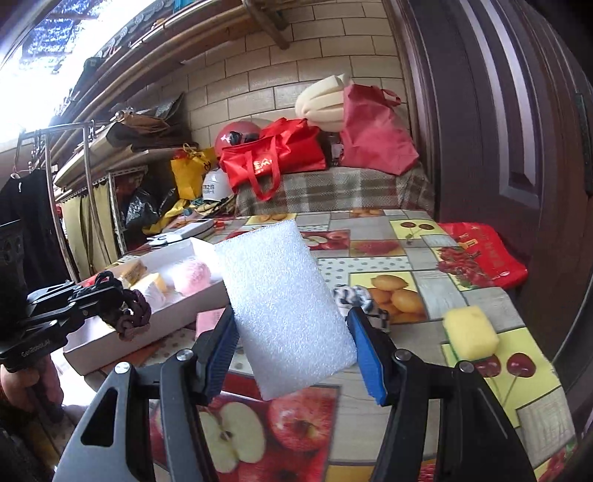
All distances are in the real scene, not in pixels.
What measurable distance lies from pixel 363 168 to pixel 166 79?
4.721 feet

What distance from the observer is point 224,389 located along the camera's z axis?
0.578ft

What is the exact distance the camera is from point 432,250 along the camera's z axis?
14.60 inches

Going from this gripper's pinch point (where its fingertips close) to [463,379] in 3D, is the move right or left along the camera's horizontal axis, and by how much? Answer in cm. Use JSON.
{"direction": "right", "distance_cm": 5.8}

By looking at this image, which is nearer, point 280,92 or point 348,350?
point 348,350

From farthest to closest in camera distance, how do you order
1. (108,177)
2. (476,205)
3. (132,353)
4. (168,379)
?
(108,177), (476,205), (132,353), (168,379)

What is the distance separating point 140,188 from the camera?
105.3 centimetres

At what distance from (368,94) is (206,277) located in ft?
2.64

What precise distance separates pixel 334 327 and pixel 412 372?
4.5cm

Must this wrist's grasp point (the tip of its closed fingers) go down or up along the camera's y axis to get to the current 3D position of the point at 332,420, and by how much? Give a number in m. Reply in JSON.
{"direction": "down", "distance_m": 0.093}

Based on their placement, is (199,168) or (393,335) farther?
(199,168)

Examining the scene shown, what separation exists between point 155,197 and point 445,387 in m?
1.34

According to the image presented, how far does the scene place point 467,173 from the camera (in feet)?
1.90

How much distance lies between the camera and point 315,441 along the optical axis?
12.4 centimetres

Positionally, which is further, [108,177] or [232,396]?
[108,177]

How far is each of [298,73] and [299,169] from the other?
0.61m

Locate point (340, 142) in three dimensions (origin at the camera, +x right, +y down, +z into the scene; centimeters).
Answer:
(19.6, -45.5, 86.6)

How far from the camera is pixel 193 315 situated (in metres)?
0.27

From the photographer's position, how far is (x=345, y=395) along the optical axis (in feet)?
0.53

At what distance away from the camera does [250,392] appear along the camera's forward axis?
173 millimetres

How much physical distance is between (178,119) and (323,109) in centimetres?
93.8

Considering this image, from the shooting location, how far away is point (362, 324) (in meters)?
0.10

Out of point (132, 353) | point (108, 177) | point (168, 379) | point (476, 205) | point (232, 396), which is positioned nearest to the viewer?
point (168, 379)

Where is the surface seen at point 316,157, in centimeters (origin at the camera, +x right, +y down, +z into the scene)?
(8.4, -34.3, 78.3)

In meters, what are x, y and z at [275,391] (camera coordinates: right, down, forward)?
(-0.009, 0.067, 0.095)

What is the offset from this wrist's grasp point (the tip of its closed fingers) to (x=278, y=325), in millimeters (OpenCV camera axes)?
(-8, -2, -26)

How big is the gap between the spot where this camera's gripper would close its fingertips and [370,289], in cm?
20.4
